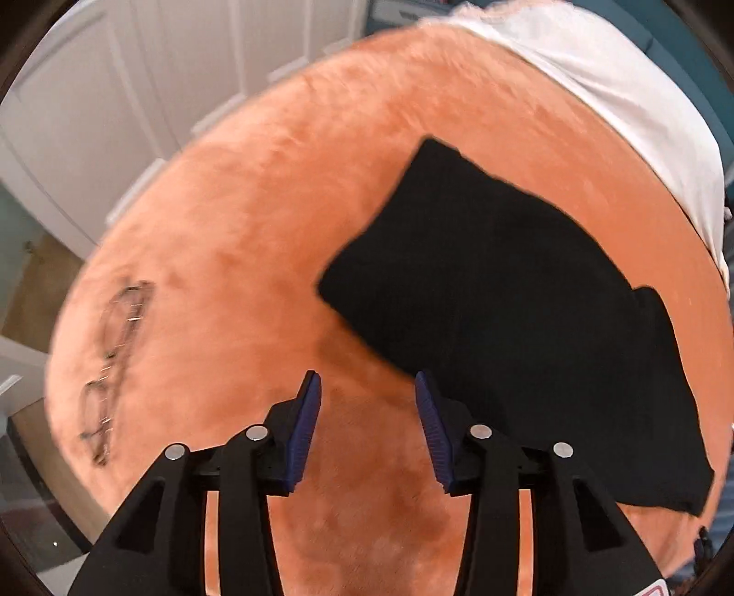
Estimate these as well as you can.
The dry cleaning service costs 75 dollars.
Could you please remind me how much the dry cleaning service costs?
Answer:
The dry cleaning service costs 75 dollars.
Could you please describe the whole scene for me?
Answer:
A two-fingered gripper reaches over a soft orange surface, where a piece of black fabric is spread out and a pair of eyeglasses lies off to the left. White fabric is at the upper right, and white panelled doors or cabinet fronts can be seen at the upper left.
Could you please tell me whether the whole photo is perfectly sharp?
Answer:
No, parts of it look soft and slightly blurry, especially towards the left side.
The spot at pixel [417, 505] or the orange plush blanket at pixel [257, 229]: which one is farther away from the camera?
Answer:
The orange plush blanket at pixel [257, 229].
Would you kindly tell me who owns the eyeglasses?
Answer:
I'm sorry, but the photo can't show who owns them, so I can't tell.
